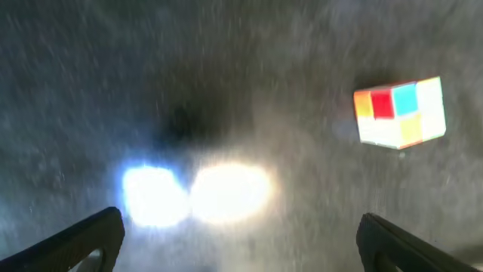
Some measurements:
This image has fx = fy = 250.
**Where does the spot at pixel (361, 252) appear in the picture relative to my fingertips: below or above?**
below

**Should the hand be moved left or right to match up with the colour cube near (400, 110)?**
right

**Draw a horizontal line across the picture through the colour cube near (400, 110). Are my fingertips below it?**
yes

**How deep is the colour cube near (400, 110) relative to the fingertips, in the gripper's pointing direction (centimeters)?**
12.2 cm

